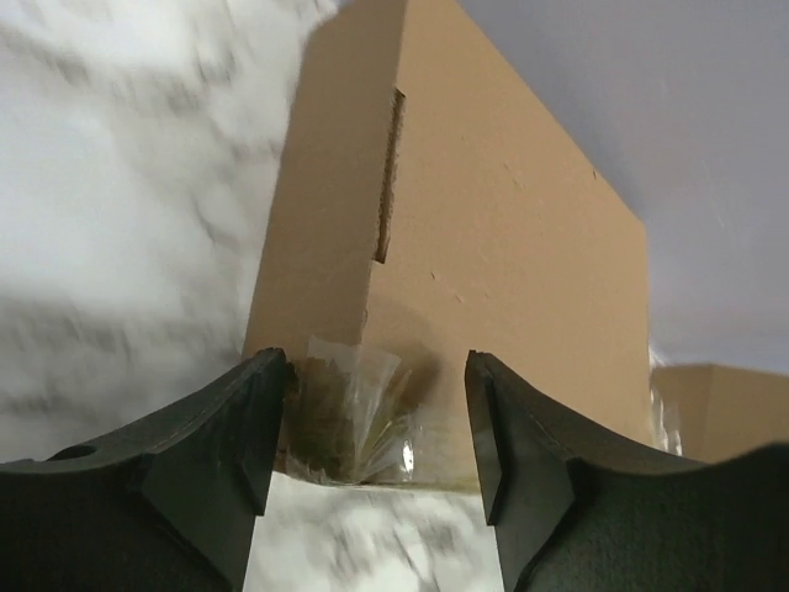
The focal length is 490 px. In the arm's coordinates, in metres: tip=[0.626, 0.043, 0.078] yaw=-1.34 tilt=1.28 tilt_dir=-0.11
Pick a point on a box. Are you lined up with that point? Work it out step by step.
Box: pixel (441, 225)
Going straight down, the gripper lands at: (376, 363)
Gap right in the image ≈ 0.019 m
Gap up in the image ≈ 0.049 m
Image right, in the arm's axes = (cos(yaw), sin(yaw)) = (cos(-1.34), sin(-1.34)) = (0.229, -0.973)
Image up, in the arm's axes = (-sin(yaw), cos(yaw)) = (0.973, 0.229)
Move = gap right × image right + gap up × image up = 0.019 × (0.229, -0.973) + 0.049 × (0.973, 0.229) = (0.052, -0.007) m
New position = tip + move = (0.626, 0.043) + (0.052, -0.007) = (0.678, 0.036) m
Length of the move = √(0.052² + (-0.007)²) = 0.052 m
Lined up (within 0.02 m)? 0.052 ≥ 0.02, so no
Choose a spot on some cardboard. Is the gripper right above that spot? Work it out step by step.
Cardboard: pixel (748, 418)
Going straight down, the gripper lands at: (376, 363)
Gap right in the image ≈ 0.433 m
Gap up in the image ≈ -0.012 m
Image right, in the arm's axes = (cos(yaw), sin(yaw)) = (cos(-1.34), sin(-1.34)) = (0.229, -0.973)
Image up, in the arm's axes = (-sin(yaw), cos(yaw)) = (0.973, 0.229)
Move = gap right × image right + gap up × image up = 0.433 × (0.229, -0.973) + (-0.012) × (0.973, 0.229) = (0.087, -0.424) m
New position = tip + move = (0.626, 0.043) + (0.087, -0.424) = (0.713, -0.381) m
Length of the move = √(0.087² + (-0.424)²) = 0.433 m
Lined up (within 0.02 m)? 0.433 ≥ 0.02, so no
